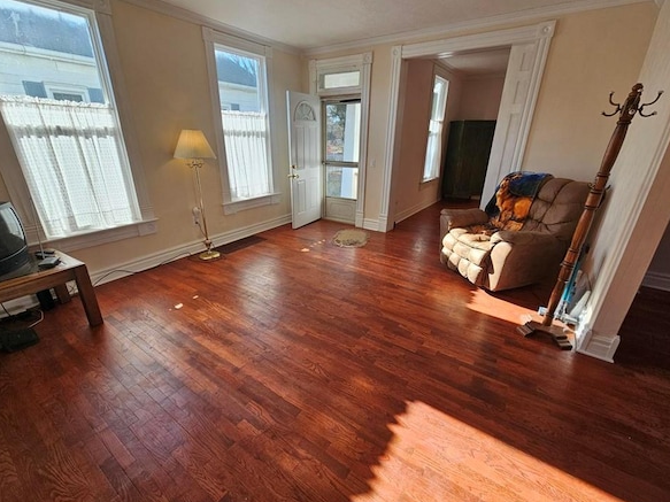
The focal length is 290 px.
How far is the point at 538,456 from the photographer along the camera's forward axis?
1352 millimetres

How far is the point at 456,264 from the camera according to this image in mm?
3018

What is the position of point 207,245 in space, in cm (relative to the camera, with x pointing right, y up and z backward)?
(-158, 7, -360)

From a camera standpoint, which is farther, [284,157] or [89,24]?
[284,157]

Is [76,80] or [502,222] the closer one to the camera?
[76,80]

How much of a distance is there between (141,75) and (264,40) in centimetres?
174

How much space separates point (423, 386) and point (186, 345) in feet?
5.27

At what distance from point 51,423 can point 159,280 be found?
1.64 m

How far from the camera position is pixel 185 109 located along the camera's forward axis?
3217mm

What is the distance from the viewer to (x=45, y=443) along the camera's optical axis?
1.35 meters

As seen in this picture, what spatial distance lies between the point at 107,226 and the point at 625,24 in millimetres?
5143

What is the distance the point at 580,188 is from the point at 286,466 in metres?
3.21

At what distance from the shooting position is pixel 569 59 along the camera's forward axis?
2.97m

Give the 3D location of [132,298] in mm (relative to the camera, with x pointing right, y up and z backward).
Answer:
(-1830, -429, -2602)

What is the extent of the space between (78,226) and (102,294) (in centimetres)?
65

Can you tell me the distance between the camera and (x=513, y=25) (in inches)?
123

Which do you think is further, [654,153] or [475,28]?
[475,28]

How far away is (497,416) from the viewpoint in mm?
1545

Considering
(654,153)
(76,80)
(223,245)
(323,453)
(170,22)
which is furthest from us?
(223,245)

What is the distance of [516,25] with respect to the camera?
3.11 meters

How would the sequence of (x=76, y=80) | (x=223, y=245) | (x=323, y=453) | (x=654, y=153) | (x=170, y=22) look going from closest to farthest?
(x=323, y=453), (x=654, y=153), (x=76, y=80), (x=170, y=22), (x=223, y=245)

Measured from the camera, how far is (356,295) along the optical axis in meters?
2.72

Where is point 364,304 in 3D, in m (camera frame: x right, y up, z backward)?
(0.26, -0.48, -2.57)
